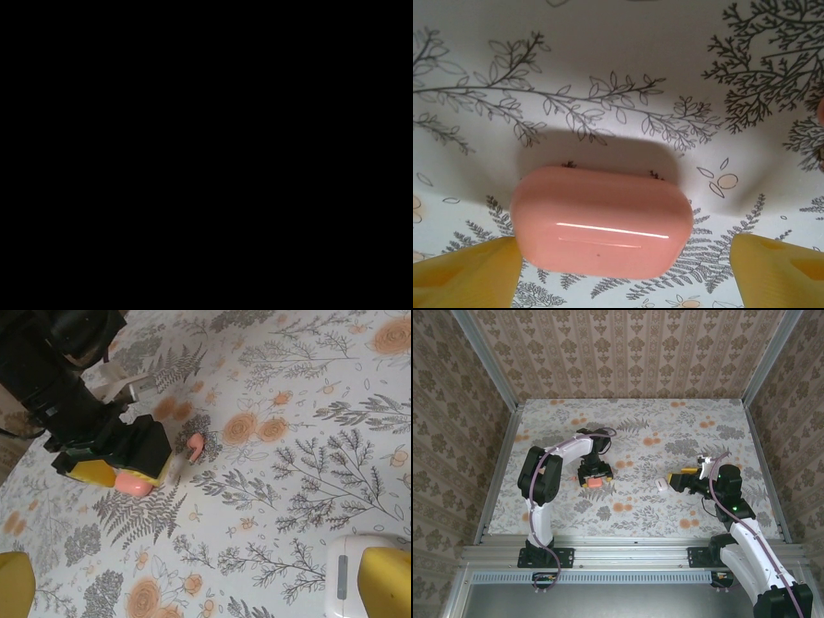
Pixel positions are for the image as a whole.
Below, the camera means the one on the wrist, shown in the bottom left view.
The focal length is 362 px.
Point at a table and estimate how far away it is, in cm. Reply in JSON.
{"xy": [329, 512], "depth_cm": 27.4}
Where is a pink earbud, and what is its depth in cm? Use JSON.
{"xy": [195, 447], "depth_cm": 40.3}
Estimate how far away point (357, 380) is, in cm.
32.8
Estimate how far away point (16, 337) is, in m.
0.292
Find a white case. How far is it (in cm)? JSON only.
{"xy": [344, 582], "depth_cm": 22.0}
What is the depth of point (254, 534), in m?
0.304
